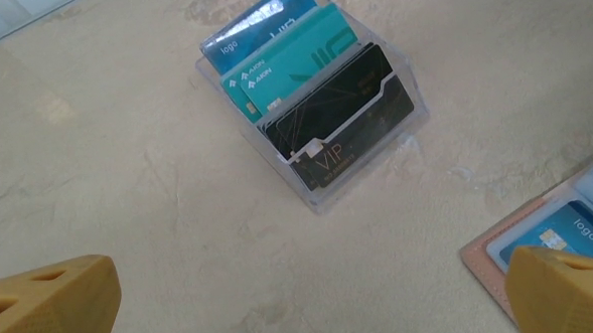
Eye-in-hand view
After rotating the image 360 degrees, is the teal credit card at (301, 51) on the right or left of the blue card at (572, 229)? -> left
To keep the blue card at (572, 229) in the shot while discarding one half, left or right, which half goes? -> left
